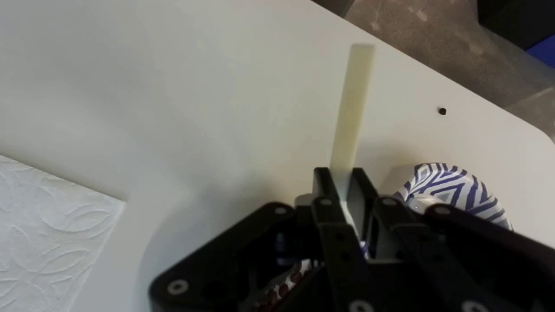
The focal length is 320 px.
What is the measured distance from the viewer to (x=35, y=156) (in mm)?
206

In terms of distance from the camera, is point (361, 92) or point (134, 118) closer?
point (361, 92)

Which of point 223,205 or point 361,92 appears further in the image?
point 223,205

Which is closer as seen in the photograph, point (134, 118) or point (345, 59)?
point (134, 118)

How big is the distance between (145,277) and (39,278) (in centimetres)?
5.7

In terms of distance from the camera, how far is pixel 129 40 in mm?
256

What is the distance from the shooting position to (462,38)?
1808 millimetres

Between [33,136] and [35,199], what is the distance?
0.142 ft

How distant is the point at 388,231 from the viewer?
0.11 meters

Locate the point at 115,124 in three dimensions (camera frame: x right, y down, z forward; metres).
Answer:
(-0.120, -0.024, 0.231)

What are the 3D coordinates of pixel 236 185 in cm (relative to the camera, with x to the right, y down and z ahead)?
(-3.5, 2.2, 25.1)

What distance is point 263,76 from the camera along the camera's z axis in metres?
0.29

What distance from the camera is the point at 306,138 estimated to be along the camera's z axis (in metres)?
0.29

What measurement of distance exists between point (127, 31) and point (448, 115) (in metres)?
0.35

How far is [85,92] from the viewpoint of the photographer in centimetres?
23.0

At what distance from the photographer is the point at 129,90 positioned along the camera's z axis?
0.24m

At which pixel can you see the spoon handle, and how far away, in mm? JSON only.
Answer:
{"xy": [353, 104], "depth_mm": 150}

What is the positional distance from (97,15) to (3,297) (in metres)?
0.20
